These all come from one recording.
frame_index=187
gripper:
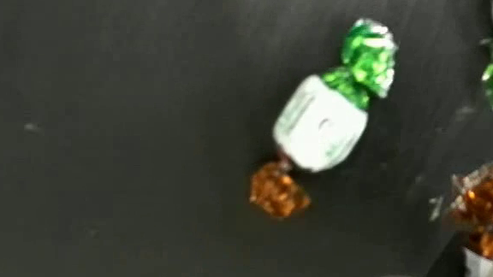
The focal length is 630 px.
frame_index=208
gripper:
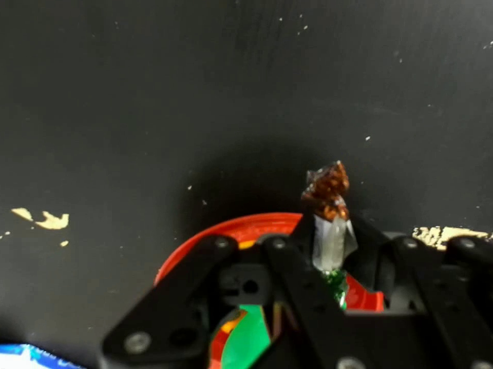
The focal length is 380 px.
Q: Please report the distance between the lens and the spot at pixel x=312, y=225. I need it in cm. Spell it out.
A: fifteen centimetres
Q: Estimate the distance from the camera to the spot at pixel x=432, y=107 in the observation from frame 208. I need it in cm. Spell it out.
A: twenty-five centimetres
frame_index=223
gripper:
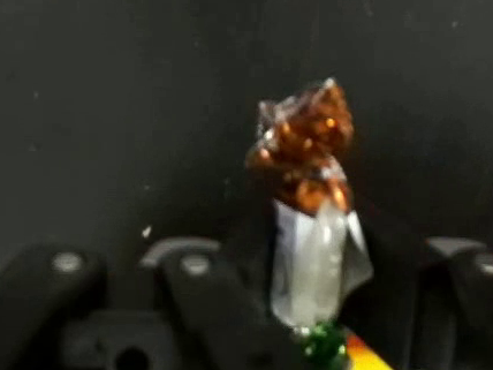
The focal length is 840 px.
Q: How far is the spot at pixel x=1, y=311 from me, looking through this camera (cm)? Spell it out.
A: eleven centimetres
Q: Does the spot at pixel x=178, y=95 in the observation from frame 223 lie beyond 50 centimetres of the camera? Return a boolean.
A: false
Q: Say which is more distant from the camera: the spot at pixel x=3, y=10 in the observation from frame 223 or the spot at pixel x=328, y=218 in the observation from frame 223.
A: the spot at pixel x=3, y=10 in the observation from frame 223
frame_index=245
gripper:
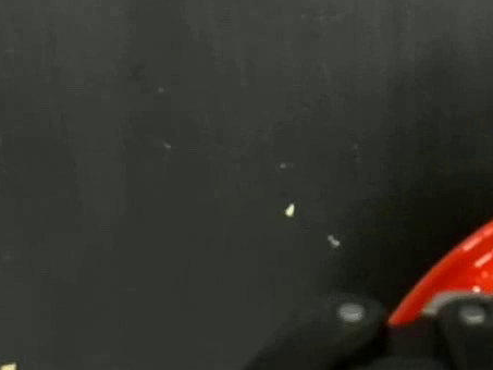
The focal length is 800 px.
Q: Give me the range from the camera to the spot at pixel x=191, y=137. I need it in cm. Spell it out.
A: twenty-four centimetres
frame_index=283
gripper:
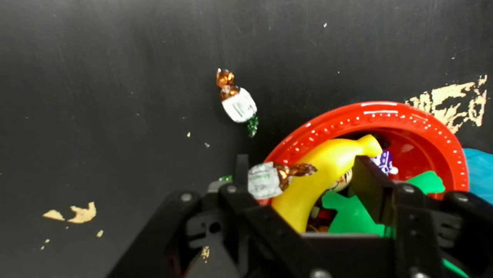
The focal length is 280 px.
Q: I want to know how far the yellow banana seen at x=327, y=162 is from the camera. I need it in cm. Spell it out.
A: eighteen centimetres
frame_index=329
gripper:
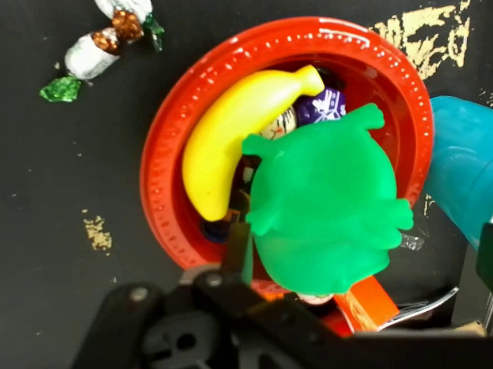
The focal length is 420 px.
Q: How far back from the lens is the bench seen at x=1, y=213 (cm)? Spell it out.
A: twenty-seven centimetres
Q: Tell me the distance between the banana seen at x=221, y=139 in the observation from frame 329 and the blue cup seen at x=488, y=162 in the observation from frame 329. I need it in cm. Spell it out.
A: fourteen centimetres
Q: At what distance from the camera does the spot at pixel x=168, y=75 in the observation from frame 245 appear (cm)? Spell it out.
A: twenty-three centimetres
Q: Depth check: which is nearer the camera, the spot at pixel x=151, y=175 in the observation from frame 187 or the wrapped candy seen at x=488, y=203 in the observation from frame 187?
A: the wrapped candy seen at x=488, y=203 in the observation from frame 187
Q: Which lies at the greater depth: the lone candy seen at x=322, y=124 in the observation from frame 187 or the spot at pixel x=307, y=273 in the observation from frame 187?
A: the spot at pixel x=307, y=273 in the observation from frame 187
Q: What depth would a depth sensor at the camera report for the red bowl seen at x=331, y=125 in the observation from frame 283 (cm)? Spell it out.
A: eighteen centimetres
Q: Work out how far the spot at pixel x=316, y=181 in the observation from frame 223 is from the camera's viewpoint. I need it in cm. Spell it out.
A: sixteen centimetres
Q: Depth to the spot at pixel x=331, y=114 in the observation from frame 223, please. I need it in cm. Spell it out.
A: sixteen centimetres
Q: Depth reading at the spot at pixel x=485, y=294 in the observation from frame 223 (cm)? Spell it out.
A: twelve centimetres
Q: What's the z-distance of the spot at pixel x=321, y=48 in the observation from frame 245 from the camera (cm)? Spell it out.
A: twenty-three centimetres
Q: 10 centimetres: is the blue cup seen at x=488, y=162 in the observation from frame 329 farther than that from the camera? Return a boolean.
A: true
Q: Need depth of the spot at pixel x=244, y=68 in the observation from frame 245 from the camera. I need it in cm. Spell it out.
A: twenty-three centimetres
